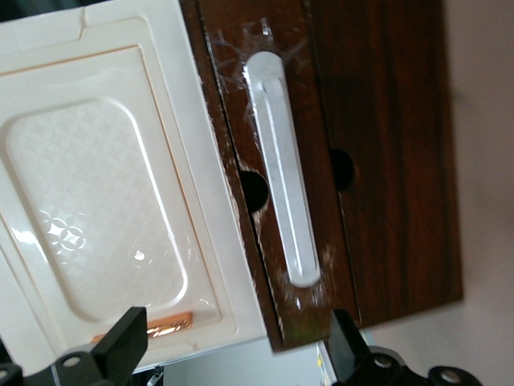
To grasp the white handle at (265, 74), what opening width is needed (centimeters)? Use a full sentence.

The width of the white handle at (265, 74) is 2.9 centimeters.

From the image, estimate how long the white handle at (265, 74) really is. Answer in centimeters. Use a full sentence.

The longest side of the white handle at (265, 74) is approximately 20.7 centimeters.

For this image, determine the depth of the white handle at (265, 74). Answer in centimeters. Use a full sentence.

The white handle at (265, 74) appears at a camera distance of 23.7 centimeters.

